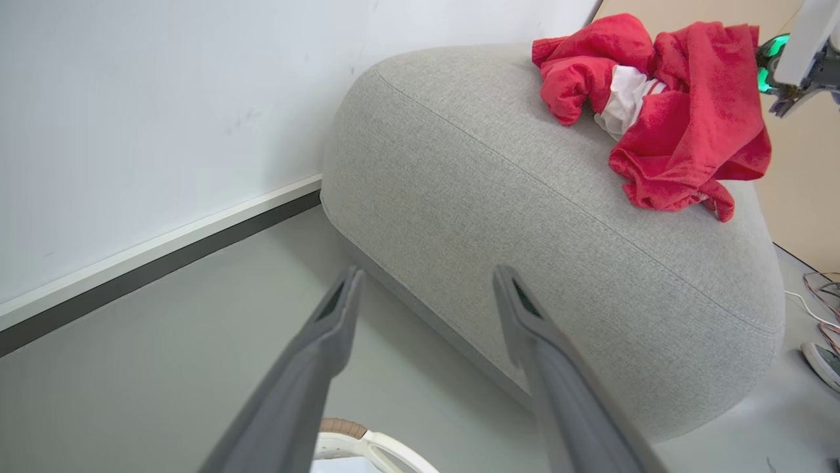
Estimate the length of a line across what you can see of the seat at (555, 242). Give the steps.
Real size ≈ 51.5 cm
Opposite edges: (339, 106), (764, 373)
Size in pixels = √((764 - 339)² + (373 - 106)²) = 502 px
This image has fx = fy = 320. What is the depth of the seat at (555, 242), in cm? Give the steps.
Distance = focal length × real size / size in pixels = 320 × 51.5 / 502 = 32.8 cm
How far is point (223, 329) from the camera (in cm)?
44.0
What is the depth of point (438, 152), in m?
0.34
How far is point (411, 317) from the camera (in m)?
0.55
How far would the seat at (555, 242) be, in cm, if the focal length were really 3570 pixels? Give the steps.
Distance = focal length × real size / size in pixels = 3570 × 51.5 / 502 = 366.2 cm
